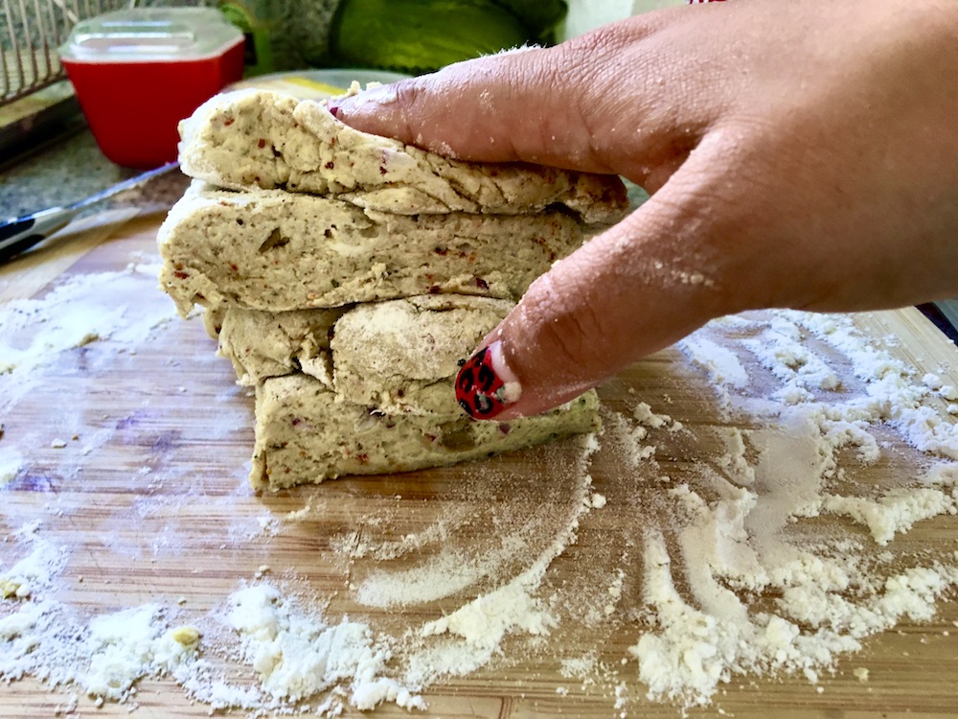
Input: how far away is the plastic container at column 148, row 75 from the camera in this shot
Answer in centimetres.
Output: 46.3 cm.
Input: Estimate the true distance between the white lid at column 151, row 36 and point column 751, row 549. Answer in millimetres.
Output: 358 mm.
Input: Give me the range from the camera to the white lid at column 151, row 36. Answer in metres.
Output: 0.469 m.
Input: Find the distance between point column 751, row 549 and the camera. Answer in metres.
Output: 0.296 m.
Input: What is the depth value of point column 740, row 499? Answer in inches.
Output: 12.2 in.
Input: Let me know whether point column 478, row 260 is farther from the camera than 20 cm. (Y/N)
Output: Y.
